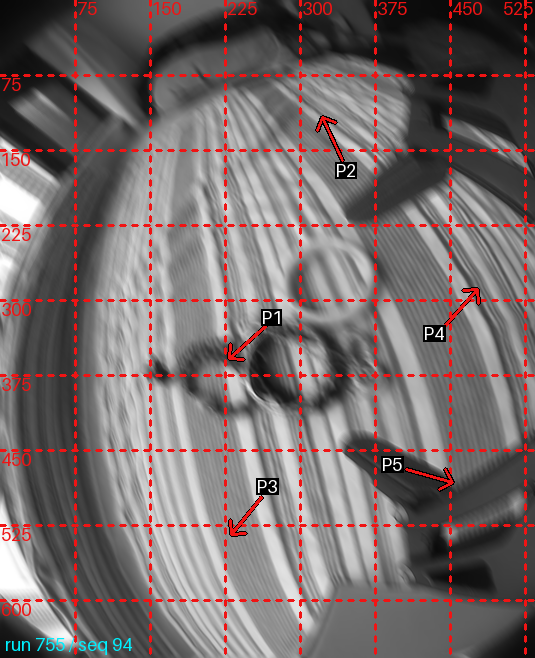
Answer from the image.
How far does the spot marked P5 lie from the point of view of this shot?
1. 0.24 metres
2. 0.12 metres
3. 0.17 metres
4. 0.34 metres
2. 0.12 metres
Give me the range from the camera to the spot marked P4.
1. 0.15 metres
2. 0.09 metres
1. 0.15 metres
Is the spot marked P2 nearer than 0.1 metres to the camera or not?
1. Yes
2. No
2. No
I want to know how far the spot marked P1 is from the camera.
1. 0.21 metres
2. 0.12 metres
1. 0.21 metres
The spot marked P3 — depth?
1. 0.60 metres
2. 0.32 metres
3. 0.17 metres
3. 0.17 metres
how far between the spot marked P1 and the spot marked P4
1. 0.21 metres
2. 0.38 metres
1. 0.21 metres
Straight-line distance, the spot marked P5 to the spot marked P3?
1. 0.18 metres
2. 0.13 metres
1. 0.18 metres
